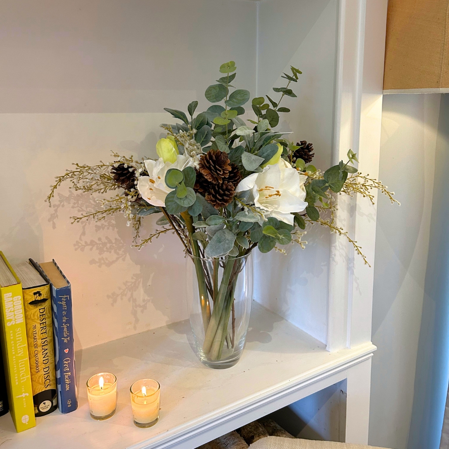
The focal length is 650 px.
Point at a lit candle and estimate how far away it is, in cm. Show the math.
Location: (145, 402)
Endpoints: (145, 379), (145, 426)
Size in pixels = 426 - 379 = 47 px
Physical size ≈ 7.8 cm
Depth = focal length · physical size / size in pixels = 650 · 7.8 / 47 = 107.9 cm
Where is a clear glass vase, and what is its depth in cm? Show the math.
Location: (219, 307)
Endpoints: (218, 368), (221, 257)
Size in pixels = √((221 - 218)² + (368 - 257)²) = 111 px
Physical size ≈ 20.4 cm
Depth = focal length · physical size / size in pixels = 650 · 20.4 / 111 = 119.5 cm
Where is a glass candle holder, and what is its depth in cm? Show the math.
Location: (101, 395)
Endpoints: (101, 419), (103, 372)
Size in pixels = √((103 - 101)² + (419 - 372)²) = 47 px
Physical size ≈ 7.9 cm
Depth = focal length · physical size / size in pixels = 650 · 7.9 / 47 = 109.3 cm
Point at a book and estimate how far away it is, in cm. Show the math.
Location: (62, 334)
Endpoints: (54, 260), (70, 411)
Size in pixels = √((70 - 54)² + (411 - 260)²) = 152 px
Physical size ≈ 25.3 cm
Depth = focal length · physical size / size in pixels = 650 · 25.3 / 152 = 108.2 cm
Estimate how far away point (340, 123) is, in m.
1.176
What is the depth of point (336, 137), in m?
1.186
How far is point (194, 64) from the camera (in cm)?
130.4
